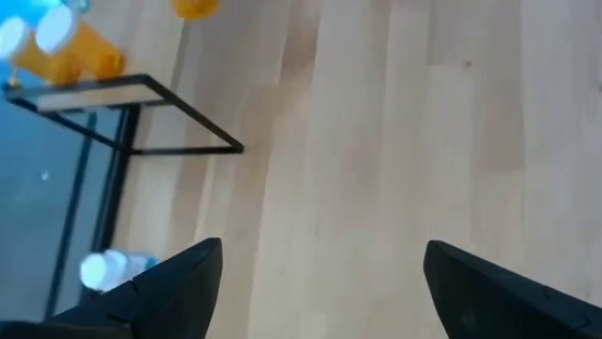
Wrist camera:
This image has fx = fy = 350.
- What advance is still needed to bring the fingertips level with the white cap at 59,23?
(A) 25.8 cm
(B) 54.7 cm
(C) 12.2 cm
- (A)
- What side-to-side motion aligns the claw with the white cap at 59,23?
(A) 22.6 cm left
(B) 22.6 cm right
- (A)
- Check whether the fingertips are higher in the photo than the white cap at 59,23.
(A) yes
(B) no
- (B)
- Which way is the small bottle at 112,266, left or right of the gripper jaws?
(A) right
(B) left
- (B)
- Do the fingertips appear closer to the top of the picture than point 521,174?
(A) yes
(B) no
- (B)
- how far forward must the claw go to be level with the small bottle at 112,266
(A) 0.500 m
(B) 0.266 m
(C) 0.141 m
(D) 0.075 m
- (B)
